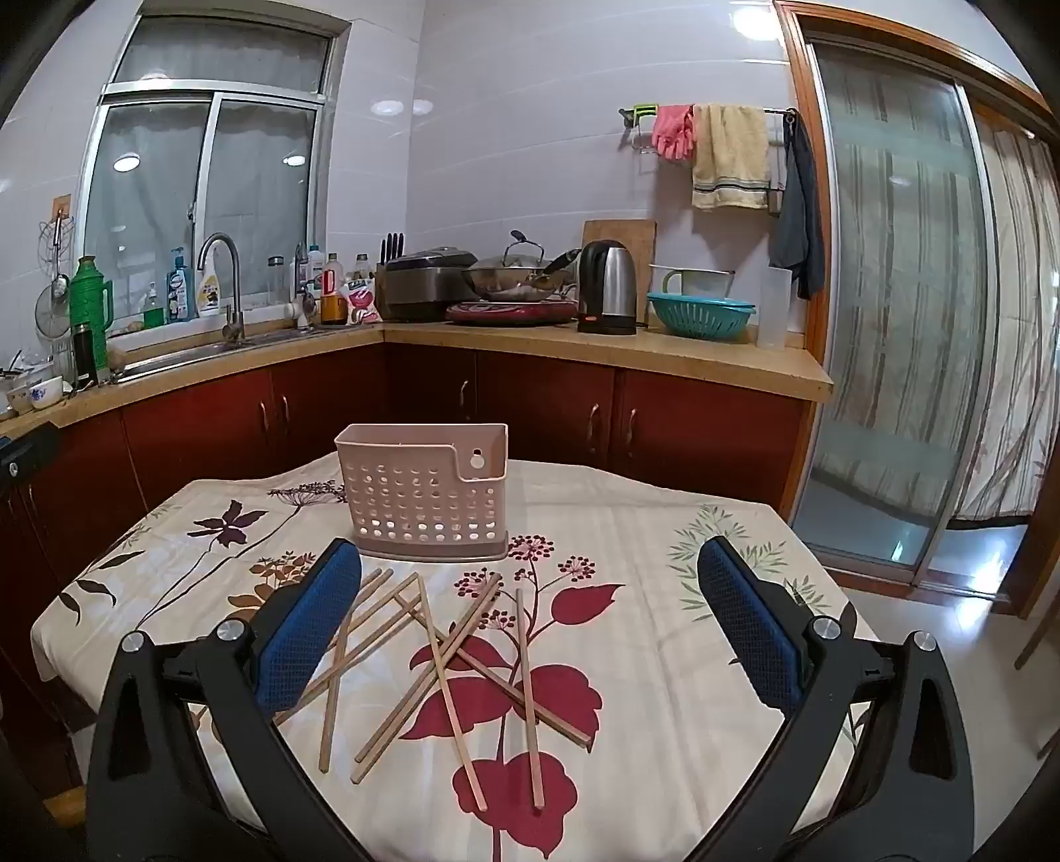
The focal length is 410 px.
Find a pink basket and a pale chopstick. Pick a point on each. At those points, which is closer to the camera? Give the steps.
Pink basket: pixel (424, 489), depth ≈ 41.9 cm
Pale chopstick: pixel (439, 668), depth ≈ 29.4 cm
Depths: 29.4 < 41.9
Closer: pale chopstick
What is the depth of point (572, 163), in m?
1.246
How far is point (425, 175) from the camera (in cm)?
160.6
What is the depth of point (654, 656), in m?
0.316
